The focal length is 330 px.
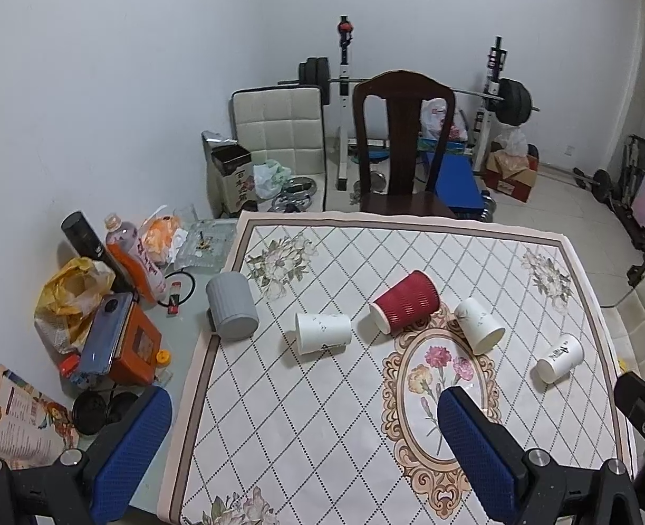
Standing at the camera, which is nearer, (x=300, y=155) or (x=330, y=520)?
(x=330, y=520)

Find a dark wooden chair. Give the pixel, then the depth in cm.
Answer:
(398, 147), 126.2 cm

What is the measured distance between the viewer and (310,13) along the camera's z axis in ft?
5.462

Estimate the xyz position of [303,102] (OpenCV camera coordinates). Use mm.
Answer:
(-73, -695, 1286)

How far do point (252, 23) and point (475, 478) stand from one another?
1.978m

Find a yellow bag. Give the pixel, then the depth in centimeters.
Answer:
(71, 292), 45.2 centimeters

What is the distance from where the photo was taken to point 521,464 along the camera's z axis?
6.6cm

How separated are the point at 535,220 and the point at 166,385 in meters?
2.332

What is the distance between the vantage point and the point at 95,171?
21.92 inches

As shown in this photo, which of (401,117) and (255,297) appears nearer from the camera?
(255,297)

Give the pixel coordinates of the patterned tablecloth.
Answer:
(300,437)

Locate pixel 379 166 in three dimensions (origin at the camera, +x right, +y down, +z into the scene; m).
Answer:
(0.427, -0.711, 2.304)

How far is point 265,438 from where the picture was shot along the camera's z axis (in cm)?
45.1

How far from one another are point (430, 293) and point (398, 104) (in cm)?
92.1

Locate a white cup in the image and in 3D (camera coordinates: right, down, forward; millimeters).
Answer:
(323, 333), at (1, 115, 516)

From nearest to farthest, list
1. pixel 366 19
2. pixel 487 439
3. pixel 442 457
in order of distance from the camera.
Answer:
pixel 487 439
pixel 442 457
pixel 366 19

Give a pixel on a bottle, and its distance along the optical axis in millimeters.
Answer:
(137, 258), 546 millimeters

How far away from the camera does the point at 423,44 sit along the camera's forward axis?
1778 mm

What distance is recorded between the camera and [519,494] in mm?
58

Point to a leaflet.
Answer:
(26,424)

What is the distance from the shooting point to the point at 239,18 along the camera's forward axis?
4.010 feet

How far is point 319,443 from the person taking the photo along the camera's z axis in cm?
44.5

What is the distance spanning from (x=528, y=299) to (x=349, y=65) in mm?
1788
